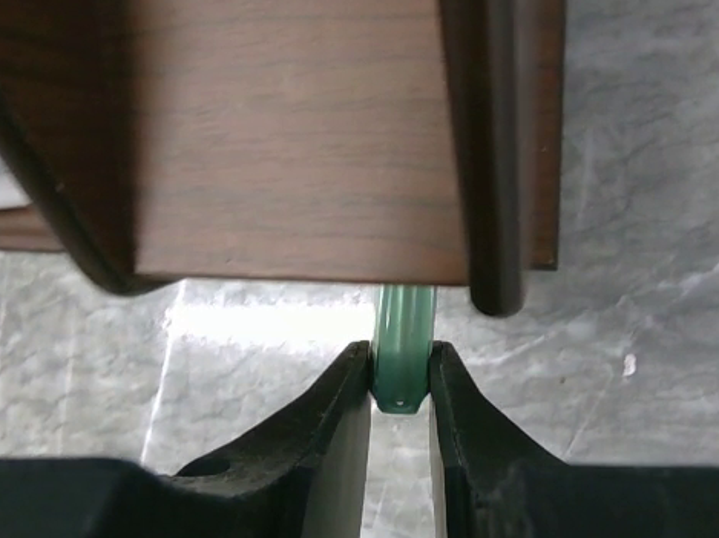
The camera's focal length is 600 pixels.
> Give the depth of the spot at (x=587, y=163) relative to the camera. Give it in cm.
17.2 cm.
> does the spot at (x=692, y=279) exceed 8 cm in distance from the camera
Yes.
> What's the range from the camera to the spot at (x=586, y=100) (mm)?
169 mm.
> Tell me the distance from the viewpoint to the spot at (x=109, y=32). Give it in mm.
110 mm.
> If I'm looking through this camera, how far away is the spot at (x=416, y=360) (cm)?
13.4 cm.
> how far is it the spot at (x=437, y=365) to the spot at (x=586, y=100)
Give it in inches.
3.8 in.
